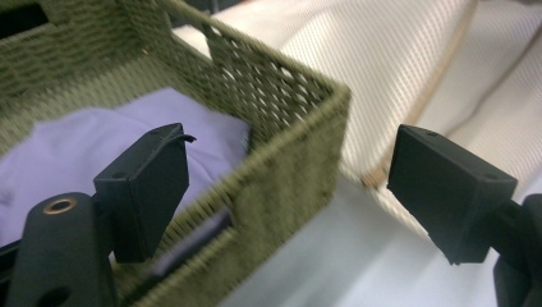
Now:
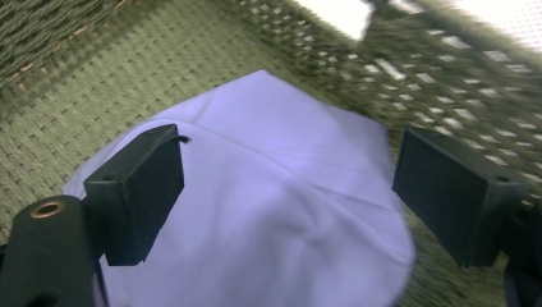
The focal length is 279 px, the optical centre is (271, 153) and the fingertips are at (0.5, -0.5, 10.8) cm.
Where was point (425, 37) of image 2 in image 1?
[228, 46]
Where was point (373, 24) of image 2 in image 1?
[209, 45]
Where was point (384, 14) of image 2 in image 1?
[211, 37]
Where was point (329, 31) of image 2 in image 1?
[201, 58]
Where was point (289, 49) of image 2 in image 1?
[196, 81]
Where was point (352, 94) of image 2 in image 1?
[225, 100]
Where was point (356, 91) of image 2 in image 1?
[227, 98]
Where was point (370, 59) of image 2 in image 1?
[220, 70]
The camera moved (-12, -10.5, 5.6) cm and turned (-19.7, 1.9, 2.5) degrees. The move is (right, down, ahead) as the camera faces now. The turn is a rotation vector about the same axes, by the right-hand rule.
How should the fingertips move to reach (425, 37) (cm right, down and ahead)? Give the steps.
In image 1: (228, 46)
Lens distortion: small
With the camera's turn undone = (228, 46) rotated by (19.7, -1.9, -2.5) degrees = (199, -85)
Parallax in x = 199 - 425 = -226 px
Pixels from centre = 199 - 271 = -72 px
Depth = (focal length * move right - pixels from centre * move ahead) / parallax = (279 * (-12) - (-72) * 5.6) / (-226) = (-3348 - (-403.2)) / (-226) = -2944.8 / (-226) = 13.0 cm
Right of the camera = (x - centre x) * depth / focal length = (425 - 271) * 13.0 / 279 = 7.2 cm
Down from the camera = (y - centre y) * depth / focal length = (37 - 153) * 13.0 / 279 = -5.4 cm
From the fingertips = (right, down, depth) - fingertips = (7.2, -5.4, 13.0) - (0.5, -0.5, 10.8) = (6.7, -4.9, 2.2) cm
If I closed now, would that point be between the fingertips? no
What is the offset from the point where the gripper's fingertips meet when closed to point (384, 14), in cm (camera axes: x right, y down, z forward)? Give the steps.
In image 1: (211, 37)
Lens distortion: small
With the camera's turn undone = (211, 37) rotated by (19.7, -1.9, -2.5) degrees = (176, -99)
Parallax in x = 176 - 384 = -208 px
Pixels from centre = 176 - 271 = -95 px
Depth = (focal length * move right - pixels from centre * move ahead) / parallax = (279 * (-12) - (-95) * 5.6) / (-208) = (-3348 - (-532)) / (-208) = -2816 / (-208) = 13.5 cm
Right of the camera ≈ 5.6 cm
Down from the camera ≈ -6.8 cm
From the fingertips = (right, down, depth) - fingertips = (5.6, -6.8, 13.5) - (0.5, -0.5, 10.8) = (5.1, -6.3, 2.7) cm
If I closed now, would that point be between the fingertips? no
